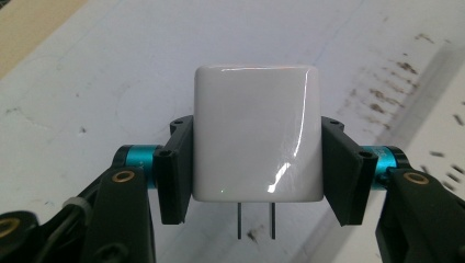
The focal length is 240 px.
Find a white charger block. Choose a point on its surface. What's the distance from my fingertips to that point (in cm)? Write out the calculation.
Where the fingertips would meet: at (252, 147), depth ≈ 11.4 cm
White charger block: at (257, 117), depth ≈ 9.3 cm
Ahead = object depth - fingertip depth = 9.3 - 11.4 = -2.1 cm
Right of the fingertips ≈ 0.0 cm
Down from the fingertips ≈ -1.3 cm
Total distance = sqrt(ahead^2 + right^2 + down^2) = sqrt((-2.1)^2 + 0.0^2 + (-1.3)^2) = 2.5 cm
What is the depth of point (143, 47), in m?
0.208
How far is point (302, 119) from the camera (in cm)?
9.3
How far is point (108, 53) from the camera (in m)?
0.208
